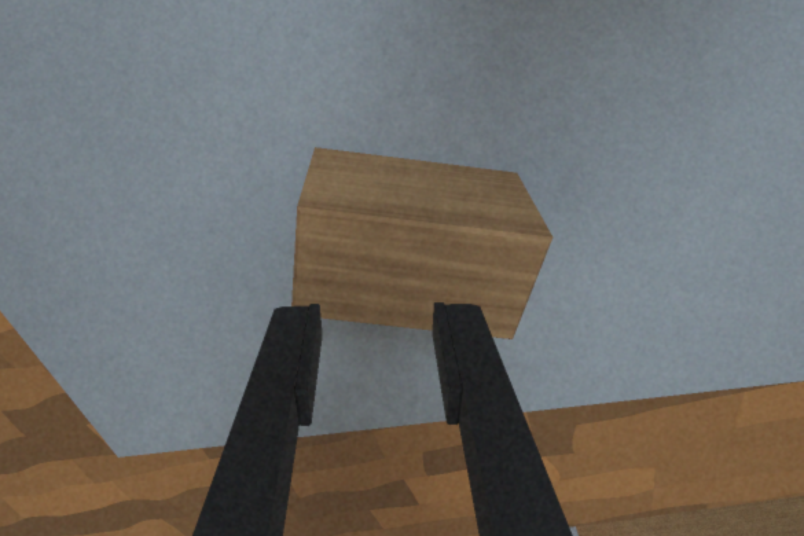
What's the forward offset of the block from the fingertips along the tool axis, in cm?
3.3cm
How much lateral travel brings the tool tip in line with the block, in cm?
right 1.0cm
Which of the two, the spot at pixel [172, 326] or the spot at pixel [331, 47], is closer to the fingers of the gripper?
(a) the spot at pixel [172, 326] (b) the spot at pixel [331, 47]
(b)
